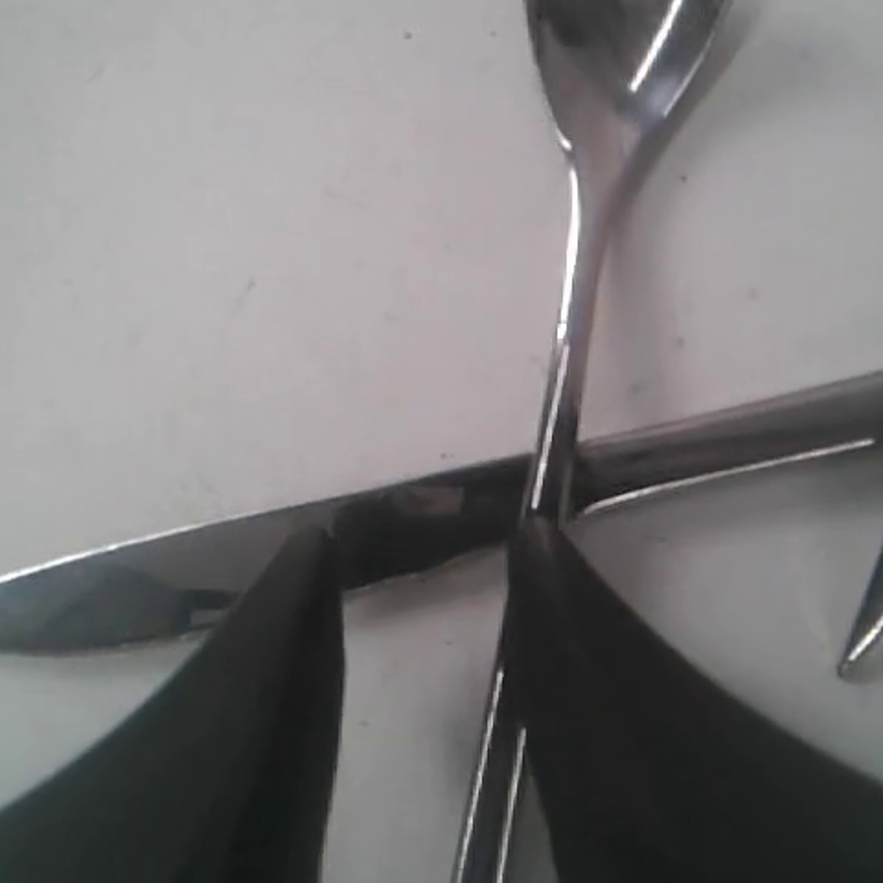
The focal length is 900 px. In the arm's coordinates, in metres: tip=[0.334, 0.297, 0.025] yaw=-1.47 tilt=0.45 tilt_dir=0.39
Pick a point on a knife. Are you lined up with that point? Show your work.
Knife: at (160, 587)
Where the gripper would land: (413, 624)
Gap right in the image ≈ -0.037 m
Gap up in the image ≈ 0.005 m
Image right, in the arm's axes = (cos(yaw), sin(yaw)) = (cos(-1.47), sin(-1.47)) = (0.101, -0.995)
Image up, in the arm's axes = (-sin(yaw), cos(yaw)) = (0.995, 0.101)
Move = gap right × image right + gap up × image up = -0.037 × (0.101, -0.995) + 0.005 × (0.995, 0.101) = (0.001, 0.037) m
New position = tip + move = (0.334, 0.297) + (0.001, 0.037) = (0.335, 0.334) m
Distance to move = √(0.001² + 0.037²) = 0.037 m
Lined up (within 0.02 m)? 0.037 ≥ 0.02, so no
